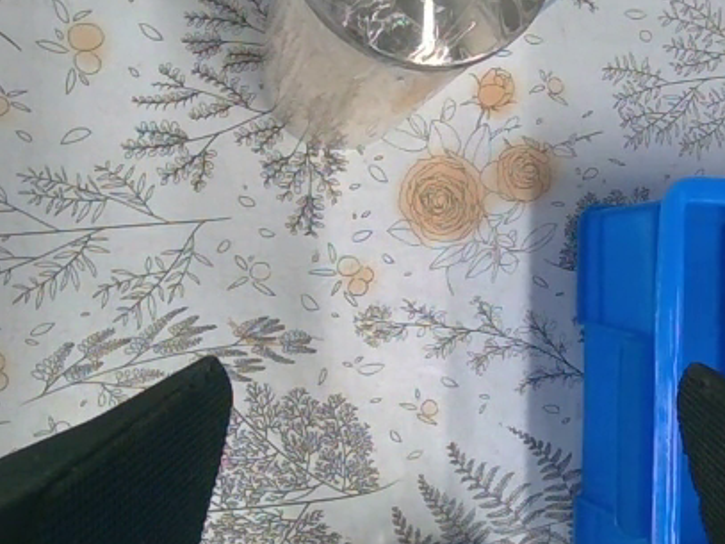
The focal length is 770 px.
What distance separates point (223,336) from point (31,102), in inches? Answer: Close to 4.6 in.
Work out whether point (31,102) or point (724,123) is the more distant one. Answer: My answer is point (724,123).
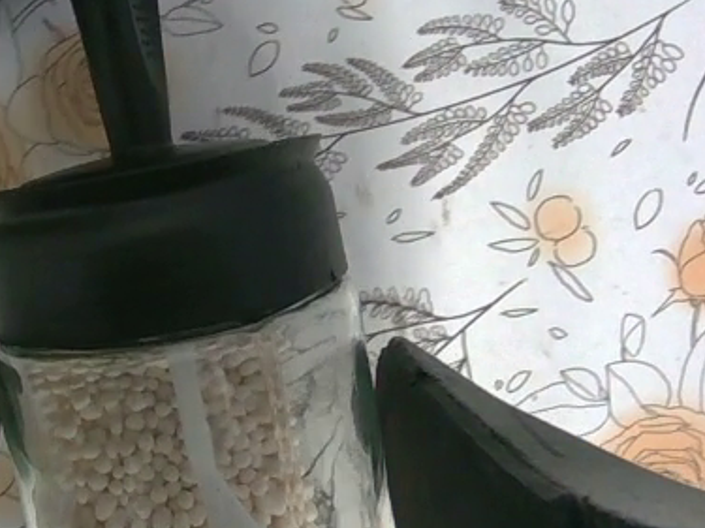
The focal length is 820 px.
What distance separates point (68,269) from point (290,335), in inches? Answer: Close to 1.4 in.
Work out whether point (578,386) or point (68,269) is the more distant one. Answer: My answer is point (578,386).
